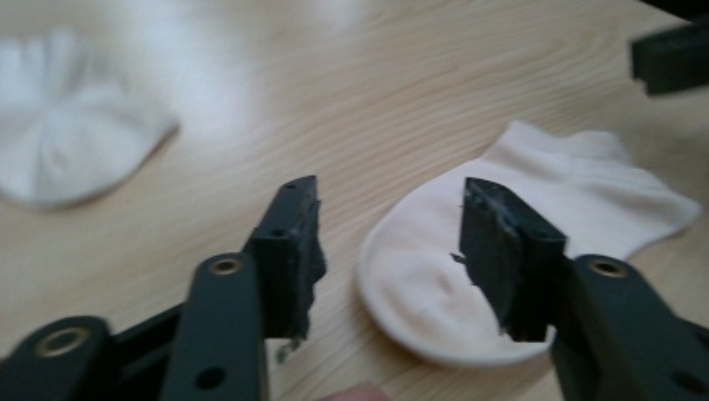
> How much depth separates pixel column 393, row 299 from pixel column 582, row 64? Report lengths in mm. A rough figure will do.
160 mm
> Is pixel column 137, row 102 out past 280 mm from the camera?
Nope
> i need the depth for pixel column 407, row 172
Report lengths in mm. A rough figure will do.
182 mm
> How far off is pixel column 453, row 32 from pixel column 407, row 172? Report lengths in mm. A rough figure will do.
176 mm
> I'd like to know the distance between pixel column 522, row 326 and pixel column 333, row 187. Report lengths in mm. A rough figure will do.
105 mm
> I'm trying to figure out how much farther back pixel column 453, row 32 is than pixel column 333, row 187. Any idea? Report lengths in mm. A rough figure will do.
127 mm
